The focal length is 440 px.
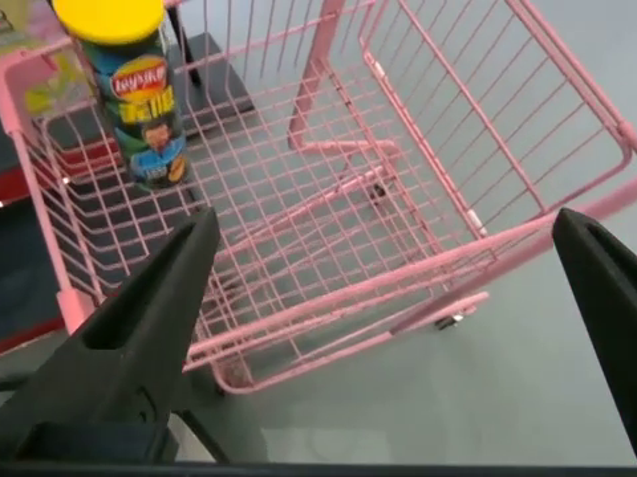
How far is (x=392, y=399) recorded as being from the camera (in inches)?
38.44

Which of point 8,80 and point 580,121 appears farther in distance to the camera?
point 580,121

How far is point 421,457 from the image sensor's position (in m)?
0.941

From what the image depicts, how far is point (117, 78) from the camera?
336 millimetres

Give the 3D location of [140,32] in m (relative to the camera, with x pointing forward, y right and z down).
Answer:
(0.311, -0.122, -0.142)

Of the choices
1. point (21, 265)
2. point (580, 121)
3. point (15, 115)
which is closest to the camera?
point (15, 115)

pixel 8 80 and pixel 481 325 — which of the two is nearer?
pixel 8 80

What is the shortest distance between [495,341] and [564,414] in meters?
0.221

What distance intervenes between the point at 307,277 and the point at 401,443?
1.384 ft

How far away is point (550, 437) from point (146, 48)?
1.091m

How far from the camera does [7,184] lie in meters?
0.607

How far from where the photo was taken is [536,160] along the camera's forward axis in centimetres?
121.4

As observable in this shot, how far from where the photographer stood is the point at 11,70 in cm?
39.4

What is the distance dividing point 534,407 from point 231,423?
68.4cm

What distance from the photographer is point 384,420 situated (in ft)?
3.161

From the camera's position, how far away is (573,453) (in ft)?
3.143

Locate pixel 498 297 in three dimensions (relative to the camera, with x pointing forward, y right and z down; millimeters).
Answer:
(1063, 448, 149)

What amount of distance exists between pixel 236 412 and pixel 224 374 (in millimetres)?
122

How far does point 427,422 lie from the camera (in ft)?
3.167

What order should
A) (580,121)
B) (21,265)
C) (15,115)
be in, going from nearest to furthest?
1. (15,115)
2. (21,265)
3. (580,121)

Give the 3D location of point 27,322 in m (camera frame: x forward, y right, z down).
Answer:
(0.924, -0.582, 0.170)

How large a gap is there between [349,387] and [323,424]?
96mm
